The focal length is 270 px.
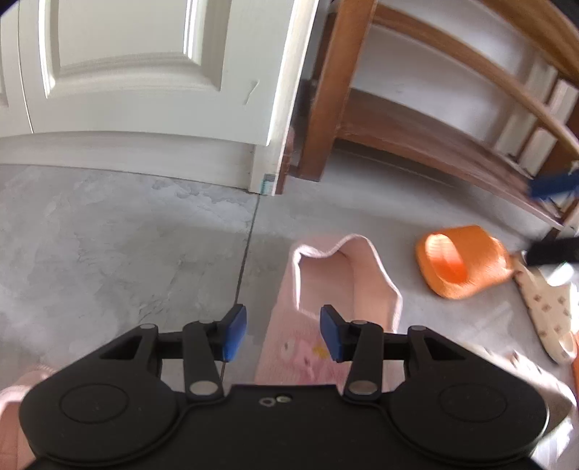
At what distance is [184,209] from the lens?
0.30 meters

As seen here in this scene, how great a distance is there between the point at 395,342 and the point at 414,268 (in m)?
0.25

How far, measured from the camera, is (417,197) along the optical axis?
418mm

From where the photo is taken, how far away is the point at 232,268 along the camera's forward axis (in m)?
0.26

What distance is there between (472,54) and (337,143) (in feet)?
0.99

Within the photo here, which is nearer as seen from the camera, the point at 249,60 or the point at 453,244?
the point at 249,60

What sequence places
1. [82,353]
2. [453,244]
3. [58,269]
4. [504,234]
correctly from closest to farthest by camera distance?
[82,353] → [58,269] → [453,244] → [504,234]

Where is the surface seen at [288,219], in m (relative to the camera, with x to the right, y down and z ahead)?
(0.002, -0.032, 0.320)

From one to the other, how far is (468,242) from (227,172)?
0.33m

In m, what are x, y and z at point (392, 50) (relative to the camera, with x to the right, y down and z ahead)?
(0.245, -0.455, 0.463)

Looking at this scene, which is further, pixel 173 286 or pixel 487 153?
pixel 487 153

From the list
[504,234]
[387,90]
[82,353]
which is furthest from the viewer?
[387,90]

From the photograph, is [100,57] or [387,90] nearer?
[100,57]

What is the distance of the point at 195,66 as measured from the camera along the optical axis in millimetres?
223

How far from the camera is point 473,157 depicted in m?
0.42

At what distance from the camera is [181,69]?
0.740ft

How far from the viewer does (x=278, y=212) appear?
0.32m

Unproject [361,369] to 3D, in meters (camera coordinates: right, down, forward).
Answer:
(0.021, 0.034, 0.067)

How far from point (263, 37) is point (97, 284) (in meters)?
0.29

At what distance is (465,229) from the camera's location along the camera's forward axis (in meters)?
0.31

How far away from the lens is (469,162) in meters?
0.40

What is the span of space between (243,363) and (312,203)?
0.22m

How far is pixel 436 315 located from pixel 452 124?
0.59 meters
